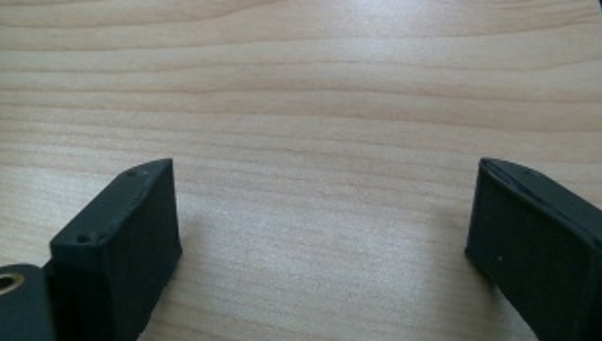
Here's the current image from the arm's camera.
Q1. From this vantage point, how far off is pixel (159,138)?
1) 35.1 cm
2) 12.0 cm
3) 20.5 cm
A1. 2)

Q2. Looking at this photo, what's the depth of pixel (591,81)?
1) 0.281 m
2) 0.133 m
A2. 2)

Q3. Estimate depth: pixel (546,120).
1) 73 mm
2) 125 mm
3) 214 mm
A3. 2)

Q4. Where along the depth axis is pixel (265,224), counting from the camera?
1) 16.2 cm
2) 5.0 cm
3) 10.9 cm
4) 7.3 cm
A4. 3)

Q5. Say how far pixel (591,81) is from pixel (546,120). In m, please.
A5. 0.024 m

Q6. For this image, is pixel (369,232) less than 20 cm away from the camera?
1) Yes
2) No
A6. 1)

